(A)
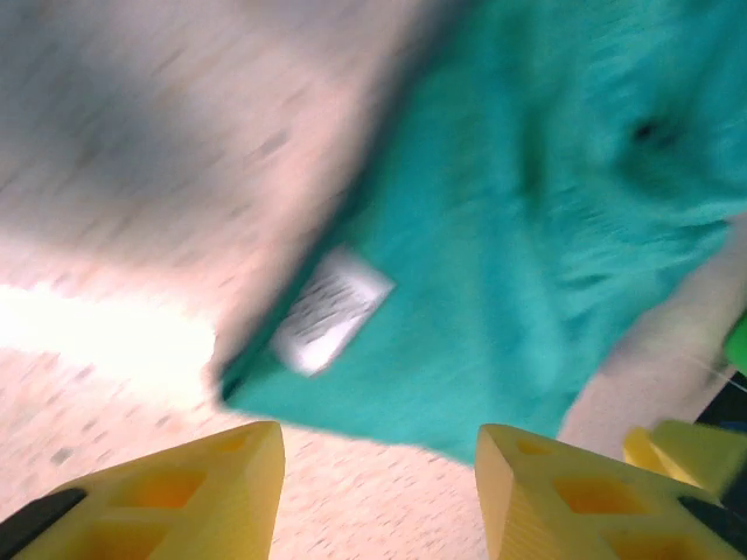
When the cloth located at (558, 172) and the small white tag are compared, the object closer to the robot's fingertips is the small white tag.
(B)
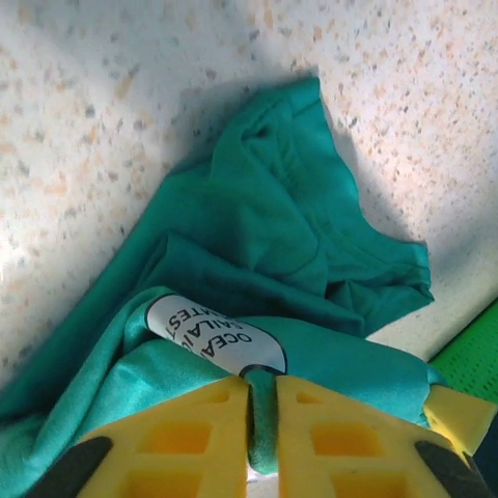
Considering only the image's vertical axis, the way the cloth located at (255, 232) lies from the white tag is up.
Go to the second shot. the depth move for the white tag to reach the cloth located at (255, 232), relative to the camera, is farther
